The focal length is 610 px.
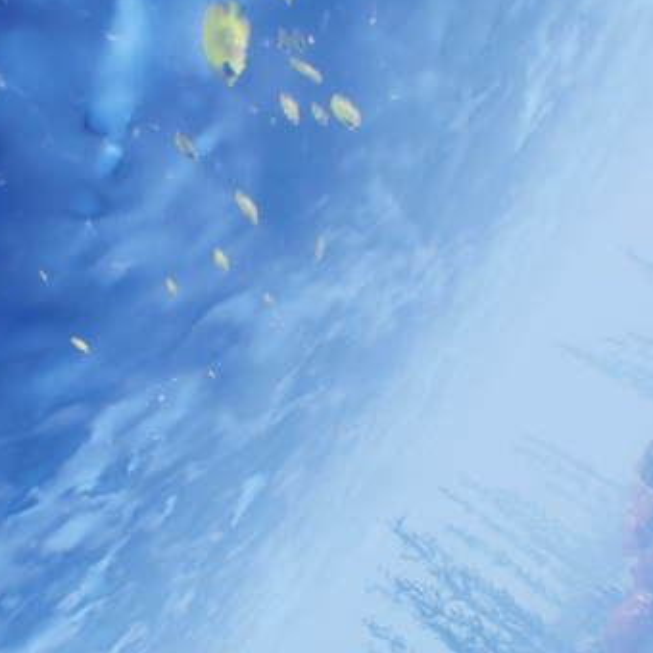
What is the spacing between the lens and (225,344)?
46.8ft

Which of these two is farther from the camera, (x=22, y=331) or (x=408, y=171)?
(x=408, y=171)

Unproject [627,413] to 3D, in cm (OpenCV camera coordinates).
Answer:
(3311, 1024, 7296)

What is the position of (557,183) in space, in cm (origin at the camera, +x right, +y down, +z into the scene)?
(1192, -733, 3501)

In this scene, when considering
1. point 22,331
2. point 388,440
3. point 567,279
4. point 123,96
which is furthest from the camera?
point 567,279

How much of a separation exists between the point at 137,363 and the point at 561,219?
37.1 meters

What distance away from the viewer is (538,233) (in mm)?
38921

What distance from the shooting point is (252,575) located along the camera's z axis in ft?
96.8

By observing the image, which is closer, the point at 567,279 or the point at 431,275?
the point at 431,275

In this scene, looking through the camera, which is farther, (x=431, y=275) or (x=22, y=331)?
(x=431, y=275)

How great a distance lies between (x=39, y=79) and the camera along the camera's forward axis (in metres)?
7.06

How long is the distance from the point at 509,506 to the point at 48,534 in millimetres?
29038

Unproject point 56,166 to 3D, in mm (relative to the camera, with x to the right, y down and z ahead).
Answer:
(-3547, -2067, 7842)

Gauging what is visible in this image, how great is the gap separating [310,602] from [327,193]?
47.3 m

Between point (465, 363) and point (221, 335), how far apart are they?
33.9 m

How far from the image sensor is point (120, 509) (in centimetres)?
1433

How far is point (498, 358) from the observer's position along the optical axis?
59306 millimetres

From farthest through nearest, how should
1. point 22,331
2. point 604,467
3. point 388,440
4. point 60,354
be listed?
point 604,467 → point 388,440 → point 60,354 → point 22,331

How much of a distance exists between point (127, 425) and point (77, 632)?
8116 mm

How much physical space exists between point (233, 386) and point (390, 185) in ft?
22.4

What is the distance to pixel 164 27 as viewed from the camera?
8.21 m

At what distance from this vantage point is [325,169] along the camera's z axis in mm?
13747

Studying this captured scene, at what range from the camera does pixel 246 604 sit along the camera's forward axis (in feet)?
106
